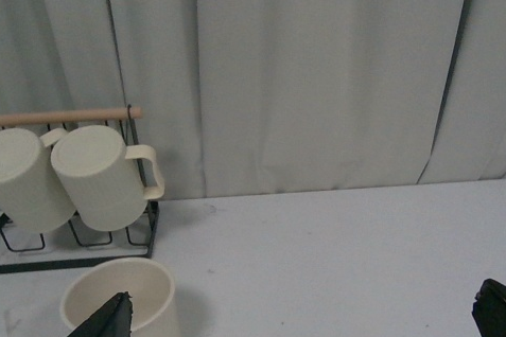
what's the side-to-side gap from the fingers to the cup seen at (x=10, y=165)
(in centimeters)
Left: 24.8 cm
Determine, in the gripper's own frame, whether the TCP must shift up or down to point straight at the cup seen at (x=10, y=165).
Down
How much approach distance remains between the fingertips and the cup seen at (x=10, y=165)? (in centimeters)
30.0 cm
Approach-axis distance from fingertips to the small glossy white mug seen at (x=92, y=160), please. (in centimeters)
31.0 cm
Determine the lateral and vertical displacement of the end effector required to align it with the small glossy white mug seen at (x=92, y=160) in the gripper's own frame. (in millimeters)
Left: 169 mm, then down: 108 mm
